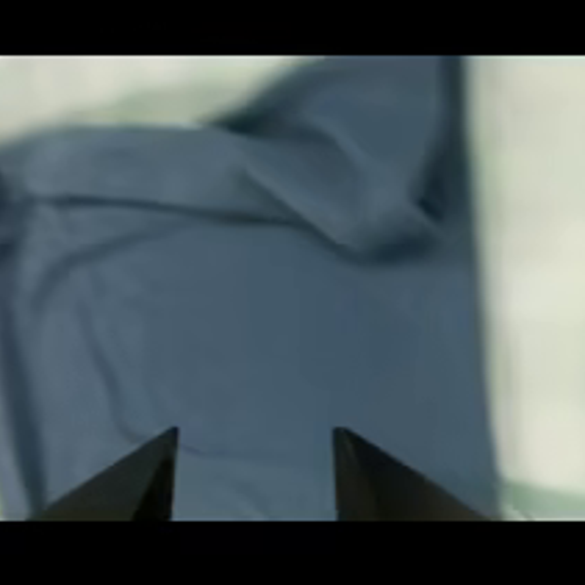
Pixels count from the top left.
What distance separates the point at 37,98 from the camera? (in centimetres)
About 50.8 cm
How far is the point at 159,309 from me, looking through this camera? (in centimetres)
About 40.2 cm
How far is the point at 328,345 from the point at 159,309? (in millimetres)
About 125 mm
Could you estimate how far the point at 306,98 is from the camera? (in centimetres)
About 32.7 cm
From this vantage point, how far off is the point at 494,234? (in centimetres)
About 27.5 cm
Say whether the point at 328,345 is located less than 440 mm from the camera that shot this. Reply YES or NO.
YES
